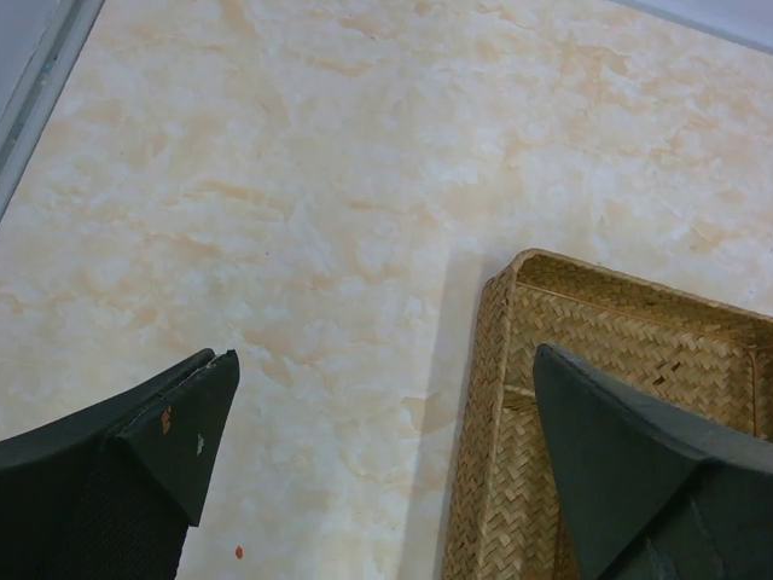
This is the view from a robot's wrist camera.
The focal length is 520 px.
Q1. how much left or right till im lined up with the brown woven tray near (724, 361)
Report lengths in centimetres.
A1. My estimate is 29.3 cm right.

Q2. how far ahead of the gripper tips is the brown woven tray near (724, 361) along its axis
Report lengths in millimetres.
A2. The brown woven tray near (724, 361): 157 mm.

